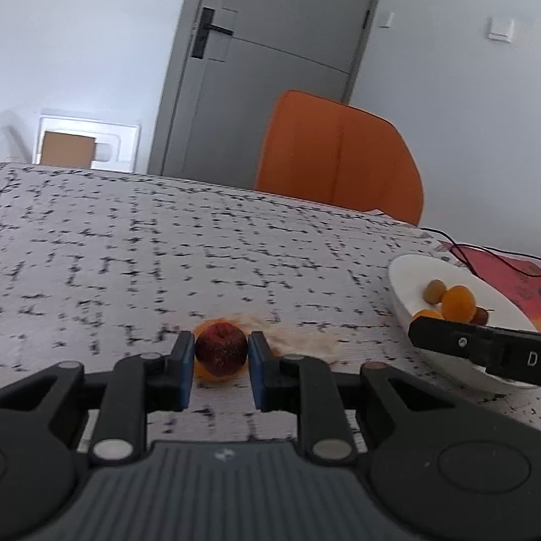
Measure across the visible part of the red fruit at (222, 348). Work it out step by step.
True size ≈ 2.1 cm
Opposite edges: (204, 330), (241, 368)
Size in the image = √((241 − 204)² + (368 − 330)²) = 53 px
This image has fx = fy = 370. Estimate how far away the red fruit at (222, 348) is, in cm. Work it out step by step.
Depth = focal length × true size / size in the image = 370 × 2.1 / 53 = 14.7 cm
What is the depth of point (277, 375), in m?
0.102
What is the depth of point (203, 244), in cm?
35.3
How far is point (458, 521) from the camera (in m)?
0.036
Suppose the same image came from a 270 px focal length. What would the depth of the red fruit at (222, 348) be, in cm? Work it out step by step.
Depth = focal length × true size / size in the image = 270 × 2.1 / 53 = 10.7 cm
